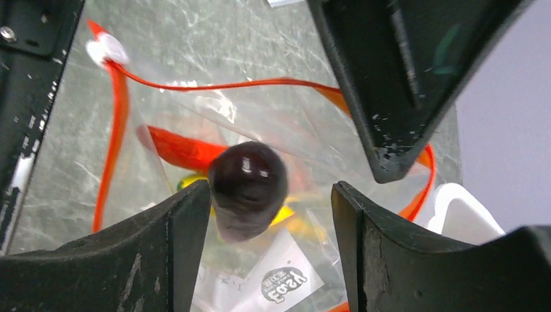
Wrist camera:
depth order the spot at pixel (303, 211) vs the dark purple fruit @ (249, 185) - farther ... the spot at pixel (303, 211)
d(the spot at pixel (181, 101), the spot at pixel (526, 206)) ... 60 centimeters
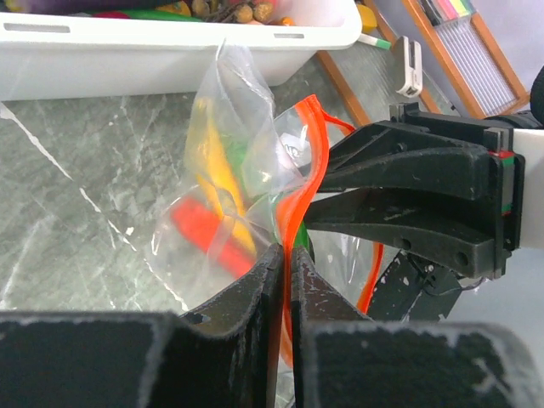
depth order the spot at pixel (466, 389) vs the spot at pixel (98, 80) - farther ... the spot at pixel (98, 80)
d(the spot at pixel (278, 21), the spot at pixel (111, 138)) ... 26 centimeters
